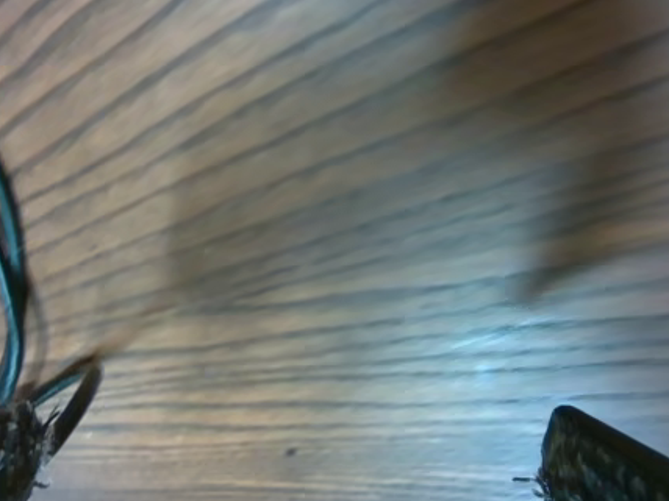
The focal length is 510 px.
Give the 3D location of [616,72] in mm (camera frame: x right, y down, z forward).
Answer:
(49, -31, 91)

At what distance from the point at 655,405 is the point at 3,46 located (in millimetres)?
175

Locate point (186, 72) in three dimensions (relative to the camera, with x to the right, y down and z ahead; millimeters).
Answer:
(-33, -39, 109)

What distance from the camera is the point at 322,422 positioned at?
0.15 metres

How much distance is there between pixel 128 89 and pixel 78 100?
0.01m

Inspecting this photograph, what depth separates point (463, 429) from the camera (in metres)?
0.14

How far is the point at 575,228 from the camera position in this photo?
0.11m

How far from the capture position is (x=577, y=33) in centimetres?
8.9

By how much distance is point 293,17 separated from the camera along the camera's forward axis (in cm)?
9.8

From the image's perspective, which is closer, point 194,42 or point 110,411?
point 194,42

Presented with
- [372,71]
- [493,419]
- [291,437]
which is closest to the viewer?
[372,71]

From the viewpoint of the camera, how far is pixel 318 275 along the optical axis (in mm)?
126

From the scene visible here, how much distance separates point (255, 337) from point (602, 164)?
9.3 cm

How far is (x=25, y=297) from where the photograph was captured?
15.7 cm

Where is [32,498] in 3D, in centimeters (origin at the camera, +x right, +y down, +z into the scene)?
(-13.7, 11.3, 22.1)

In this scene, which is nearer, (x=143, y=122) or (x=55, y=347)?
(x=143, y=122)

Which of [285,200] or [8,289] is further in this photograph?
[8,289]

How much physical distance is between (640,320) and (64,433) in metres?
0.19

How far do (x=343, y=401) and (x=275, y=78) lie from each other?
89 millimetres

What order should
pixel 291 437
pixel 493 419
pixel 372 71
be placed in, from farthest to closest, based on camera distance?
1. pixel 291 437
2. pixel 493 419
3. pixel 372 71

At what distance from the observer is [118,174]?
0.13 metres

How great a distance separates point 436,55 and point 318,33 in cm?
2.3

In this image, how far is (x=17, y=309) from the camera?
0.524 feet
